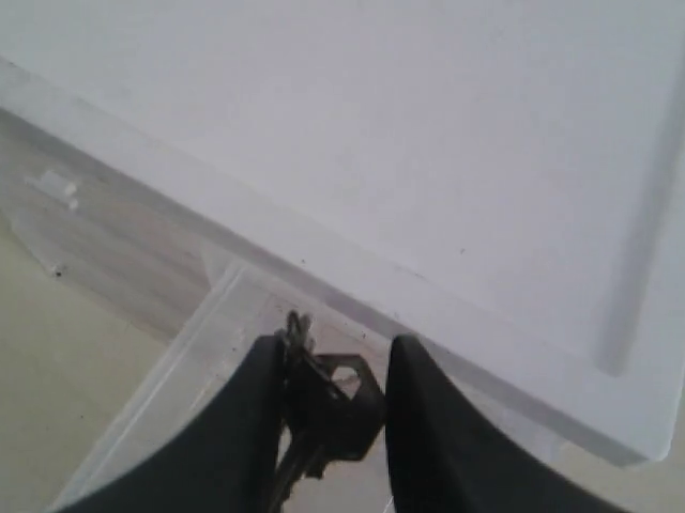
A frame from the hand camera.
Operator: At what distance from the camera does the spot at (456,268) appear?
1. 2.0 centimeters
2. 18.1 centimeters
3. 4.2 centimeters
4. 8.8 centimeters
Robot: 2
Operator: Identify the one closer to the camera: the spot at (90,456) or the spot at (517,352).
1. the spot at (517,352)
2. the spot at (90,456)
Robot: 1
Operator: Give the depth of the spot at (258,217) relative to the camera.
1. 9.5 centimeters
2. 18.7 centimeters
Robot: 2
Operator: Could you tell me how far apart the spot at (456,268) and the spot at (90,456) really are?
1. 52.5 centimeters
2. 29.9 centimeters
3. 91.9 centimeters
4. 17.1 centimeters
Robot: 2
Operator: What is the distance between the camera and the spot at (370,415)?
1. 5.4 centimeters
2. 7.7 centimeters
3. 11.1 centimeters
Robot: 3
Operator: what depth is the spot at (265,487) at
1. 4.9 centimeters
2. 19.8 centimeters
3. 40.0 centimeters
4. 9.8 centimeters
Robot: 4
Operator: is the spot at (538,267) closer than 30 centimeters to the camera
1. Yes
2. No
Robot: 1
